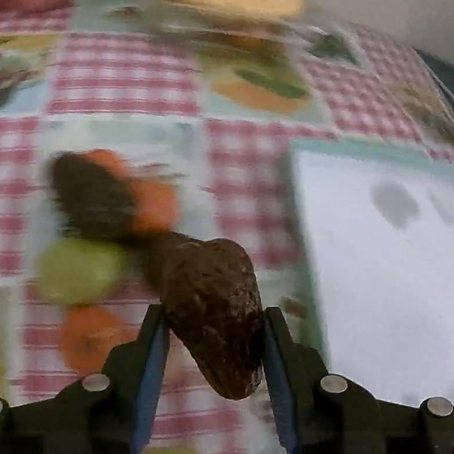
Does the wrinkled dark fruit at column 98, row 206 measure under 2.4 centimeters across? Answer in JSON.
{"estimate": false}
which way must the green fruit at column 79, row 272 travel sideways to end up centred in the photo? Answer in JSON.
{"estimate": "right"}
